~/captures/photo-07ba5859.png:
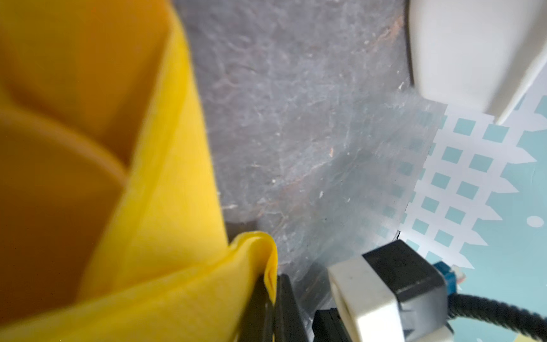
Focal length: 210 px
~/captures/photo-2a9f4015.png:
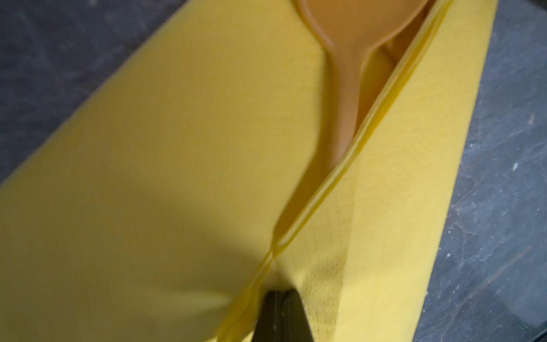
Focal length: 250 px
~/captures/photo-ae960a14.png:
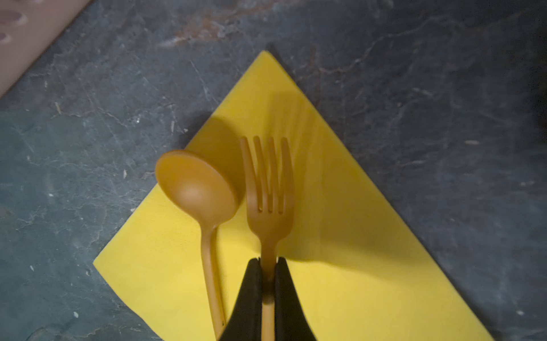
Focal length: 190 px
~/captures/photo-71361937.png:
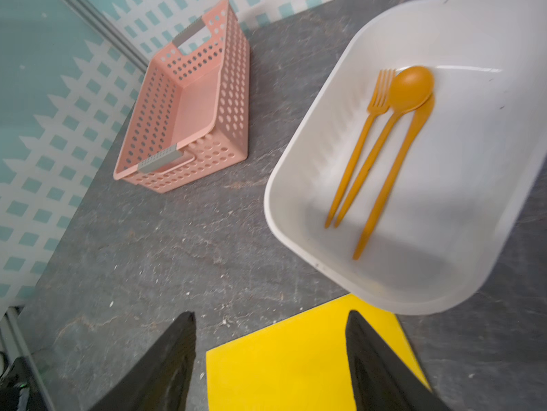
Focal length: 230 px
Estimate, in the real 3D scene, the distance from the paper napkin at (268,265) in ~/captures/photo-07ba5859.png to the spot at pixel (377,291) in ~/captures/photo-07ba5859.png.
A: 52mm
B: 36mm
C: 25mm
A
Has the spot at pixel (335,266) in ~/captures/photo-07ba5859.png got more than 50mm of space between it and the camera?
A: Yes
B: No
A
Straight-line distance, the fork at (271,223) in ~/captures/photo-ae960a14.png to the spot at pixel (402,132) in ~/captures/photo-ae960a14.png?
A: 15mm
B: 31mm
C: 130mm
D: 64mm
D
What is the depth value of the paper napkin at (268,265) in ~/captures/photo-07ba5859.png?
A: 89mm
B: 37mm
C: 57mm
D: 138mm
A
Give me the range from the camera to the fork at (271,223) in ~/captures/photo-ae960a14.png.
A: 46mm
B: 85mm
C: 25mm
B
